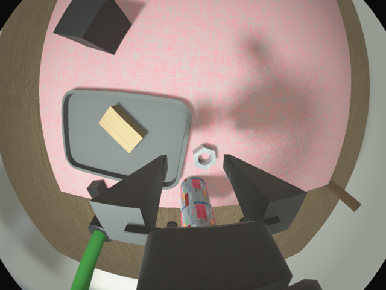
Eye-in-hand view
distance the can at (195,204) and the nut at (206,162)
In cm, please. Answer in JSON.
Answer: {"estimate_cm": 8.4}
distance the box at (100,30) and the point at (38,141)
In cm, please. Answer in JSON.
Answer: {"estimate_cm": 213.0}
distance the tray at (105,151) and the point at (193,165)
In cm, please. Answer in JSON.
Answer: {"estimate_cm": 17.8}
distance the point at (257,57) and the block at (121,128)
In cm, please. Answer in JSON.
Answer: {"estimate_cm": 27.3}
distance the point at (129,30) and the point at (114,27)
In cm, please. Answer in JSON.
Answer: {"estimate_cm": 4.8}
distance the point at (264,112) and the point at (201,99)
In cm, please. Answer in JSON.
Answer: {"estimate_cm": 12.7}
